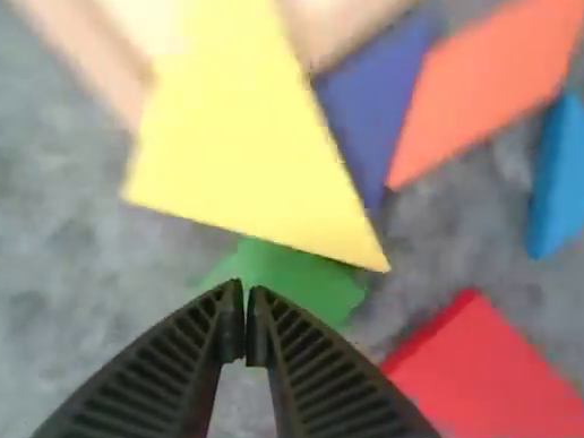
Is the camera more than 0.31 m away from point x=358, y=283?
nope
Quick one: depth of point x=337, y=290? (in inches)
Seen from the camera, point x=337, y=290 lies at a depth of 5.4 in.
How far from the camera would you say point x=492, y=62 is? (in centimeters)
Point x=492, y=62 sits 12.8 cm from the camera.
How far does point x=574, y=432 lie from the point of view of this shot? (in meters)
The range from the camera to point x=574, y=432 is 0.160 m.
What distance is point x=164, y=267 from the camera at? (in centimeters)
The z-distance from the camera to point x=164, y=267 is 14.5 cm.
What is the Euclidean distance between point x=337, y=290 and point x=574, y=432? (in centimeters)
The direct distance between point x=337, y=290 and point x=574, y=432 works out to 9.2 cm.
